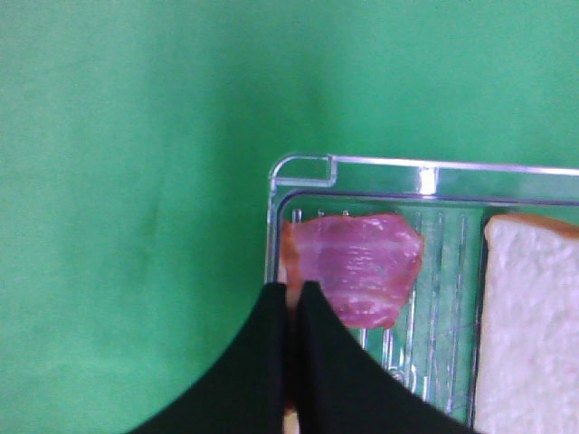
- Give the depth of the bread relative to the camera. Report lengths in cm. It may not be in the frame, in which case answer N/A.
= 18.0
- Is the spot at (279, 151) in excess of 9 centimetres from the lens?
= Yes
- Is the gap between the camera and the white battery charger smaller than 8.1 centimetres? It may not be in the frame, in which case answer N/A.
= N/A
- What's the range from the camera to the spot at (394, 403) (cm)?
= 6.6
